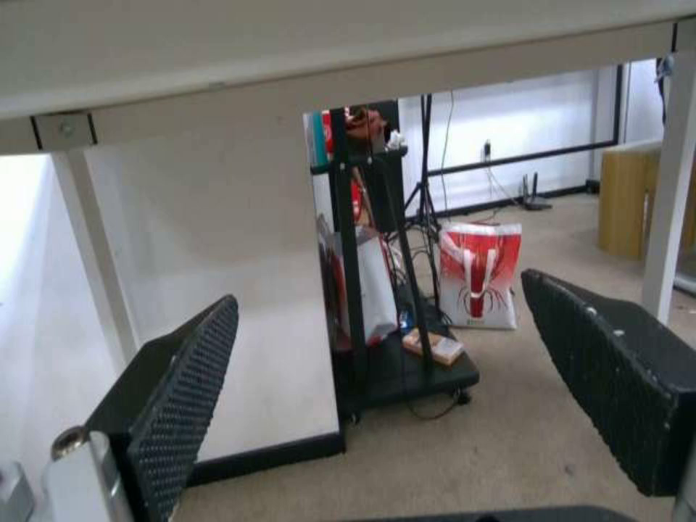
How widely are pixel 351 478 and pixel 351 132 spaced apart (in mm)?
681

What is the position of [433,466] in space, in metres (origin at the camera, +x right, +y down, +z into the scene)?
(0.211, 0.378, 0.900)

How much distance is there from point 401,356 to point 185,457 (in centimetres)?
112.4

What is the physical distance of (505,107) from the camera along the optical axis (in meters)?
2.951

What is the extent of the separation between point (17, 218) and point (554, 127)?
11.384 ft

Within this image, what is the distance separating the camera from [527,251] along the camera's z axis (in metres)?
2.111

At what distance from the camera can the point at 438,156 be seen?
117.48 inches

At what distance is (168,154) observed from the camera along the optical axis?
2.518 feet

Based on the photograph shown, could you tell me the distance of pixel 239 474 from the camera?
95.3cm

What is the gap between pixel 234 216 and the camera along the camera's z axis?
0.812 m

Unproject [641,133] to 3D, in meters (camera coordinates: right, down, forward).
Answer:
(2.287, -0.803, 2.755)

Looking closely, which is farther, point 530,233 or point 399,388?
point 530,233

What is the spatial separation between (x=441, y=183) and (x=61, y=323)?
2730 millimetres

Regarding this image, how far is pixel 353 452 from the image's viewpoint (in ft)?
3.195

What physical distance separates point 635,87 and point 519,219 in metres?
1.158

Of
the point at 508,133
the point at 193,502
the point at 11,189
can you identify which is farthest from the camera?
the point at 508,133

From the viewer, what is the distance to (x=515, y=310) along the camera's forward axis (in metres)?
1.529

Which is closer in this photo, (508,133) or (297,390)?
(297,390)

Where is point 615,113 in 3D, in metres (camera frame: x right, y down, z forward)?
(2.108, -0.931, 2.779)

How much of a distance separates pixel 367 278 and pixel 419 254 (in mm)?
1058

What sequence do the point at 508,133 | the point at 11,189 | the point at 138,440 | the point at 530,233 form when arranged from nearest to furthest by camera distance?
the point at 138,440 → the point at 11,189 → the point at 530,233 → the point at 508,133

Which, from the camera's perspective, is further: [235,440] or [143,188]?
[235,440]

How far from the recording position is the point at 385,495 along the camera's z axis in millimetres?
846
